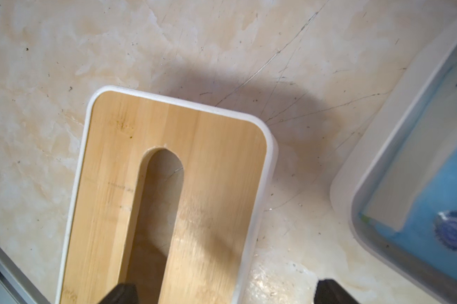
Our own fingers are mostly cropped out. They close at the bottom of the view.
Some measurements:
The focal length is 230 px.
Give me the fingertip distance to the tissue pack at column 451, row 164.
4.1 inches.
